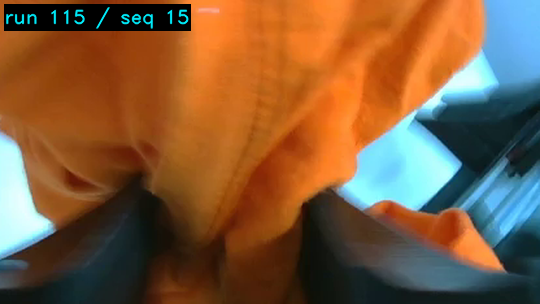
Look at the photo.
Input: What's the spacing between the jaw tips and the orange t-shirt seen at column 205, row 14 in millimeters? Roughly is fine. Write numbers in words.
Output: sixty-three millimetres
